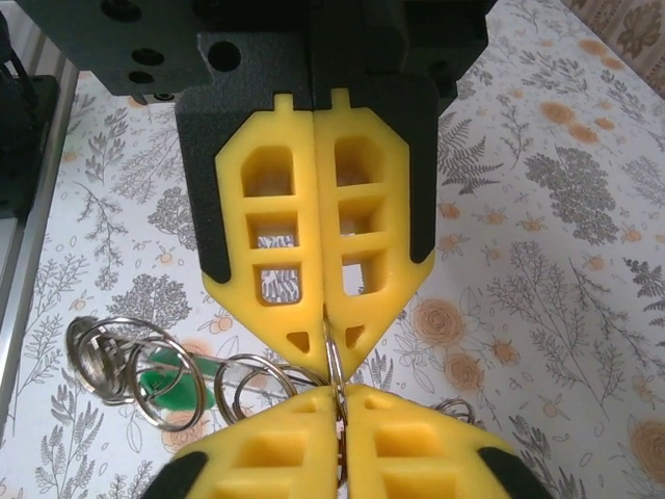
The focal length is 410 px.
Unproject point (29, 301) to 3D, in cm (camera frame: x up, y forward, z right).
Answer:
(-4.1, 31.1, -23.8)

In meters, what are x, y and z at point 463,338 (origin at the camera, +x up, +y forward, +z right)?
(-0.069, 0.315, 0.100)

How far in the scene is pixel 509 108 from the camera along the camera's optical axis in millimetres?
480

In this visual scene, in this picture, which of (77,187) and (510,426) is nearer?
(510,426)

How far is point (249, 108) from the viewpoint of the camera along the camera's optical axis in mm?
78

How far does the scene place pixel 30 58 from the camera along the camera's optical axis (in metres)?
0.483

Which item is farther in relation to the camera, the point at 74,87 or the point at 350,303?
the point at 74,87

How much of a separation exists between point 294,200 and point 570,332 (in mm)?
320

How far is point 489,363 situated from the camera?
1.001 ft

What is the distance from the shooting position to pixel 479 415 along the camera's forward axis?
0.284 m

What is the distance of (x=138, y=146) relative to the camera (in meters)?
0.412

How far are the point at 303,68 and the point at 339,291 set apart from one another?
47 mm

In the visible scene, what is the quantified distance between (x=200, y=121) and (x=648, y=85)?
67.4 centimetres

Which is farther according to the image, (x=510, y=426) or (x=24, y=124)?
(x=24, y=124)

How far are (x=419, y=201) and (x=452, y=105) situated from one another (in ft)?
1.433

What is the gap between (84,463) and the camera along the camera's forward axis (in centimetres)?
25.4

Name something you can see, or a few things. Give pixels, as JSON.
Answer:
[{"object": "ring", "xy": [334, 371]}]

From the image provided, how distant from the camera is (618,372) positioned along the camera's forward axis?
306mm
